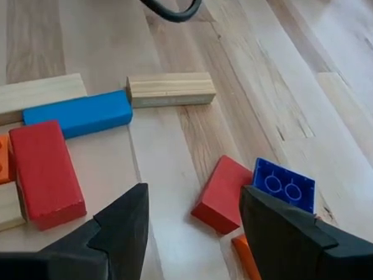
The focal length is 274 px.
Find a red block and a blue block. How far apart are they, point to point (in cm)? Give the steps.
Red block: at (221, 205), depth ≈ 18.0 cm
Blue block: at (284, 188), depth ≈ 20.0 cm
Gap across the image ≈ 5.1 cm
Depth gap = 20.0 - 18.0 = 2.0 cm
Distance = √(gap across the image² + depth gap²) = √(5.1² + 2.0²) = 5.5 cm
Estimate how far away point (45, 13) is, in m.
0.26
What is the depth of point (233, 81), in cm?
27.3
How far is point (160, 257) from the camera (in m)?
0.18
